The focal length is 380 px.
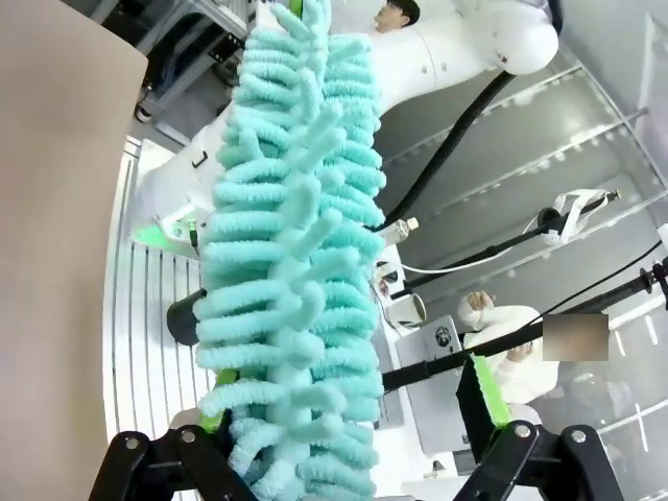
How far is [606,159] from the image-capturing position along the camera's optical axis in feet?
6.81

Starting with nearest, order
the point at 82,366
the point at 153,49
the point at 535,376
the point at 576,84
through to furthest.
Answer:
the point at 82,366
the point at 535,376
the point at 153,49
the point at 576,84

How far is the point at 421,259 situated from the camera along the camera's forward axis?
2.65 metres

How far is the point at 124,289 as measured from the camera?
541mm

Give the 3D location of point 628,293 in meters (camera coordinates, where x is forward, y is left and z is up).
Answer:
(0.319, -0.319, -0.041)

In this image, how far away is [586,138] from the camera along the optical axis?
2.16 m

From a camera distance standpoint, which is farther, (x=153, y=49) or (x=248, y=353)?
(x=153, y=49)

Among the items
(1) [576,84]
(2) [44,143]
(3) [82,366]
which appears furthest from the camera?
(1) [576,84]

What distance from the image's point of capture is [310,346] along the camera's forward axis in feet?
0.38

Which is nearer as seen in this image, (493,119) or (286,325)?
(286,325)

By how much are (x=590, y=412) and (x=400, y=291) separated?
1.75m

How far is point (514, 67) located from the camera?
1.419ft

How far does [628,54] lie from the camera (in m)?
1.69

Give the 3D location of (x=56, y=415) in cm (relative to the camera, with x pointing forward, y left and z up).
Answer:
(26.5, 26.2, -15.1)

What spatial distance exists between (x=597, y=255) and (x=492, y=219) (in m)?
0.78

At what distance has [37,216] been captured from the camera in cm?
32.2

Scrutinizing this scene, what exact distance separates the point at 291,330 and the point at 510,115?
9.514 feet

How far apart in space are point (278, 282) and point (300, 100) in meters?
0.08

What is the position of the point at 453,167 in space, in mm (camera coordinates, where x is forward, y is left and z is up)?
(2636, -878, 651)

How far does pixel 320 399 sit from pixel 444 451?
0.94 m

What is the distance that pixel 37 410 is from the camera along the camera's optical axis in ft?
0.82

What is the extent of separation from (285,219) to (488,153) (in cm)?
274.7

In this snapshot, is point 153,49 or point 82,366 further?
point 153,49
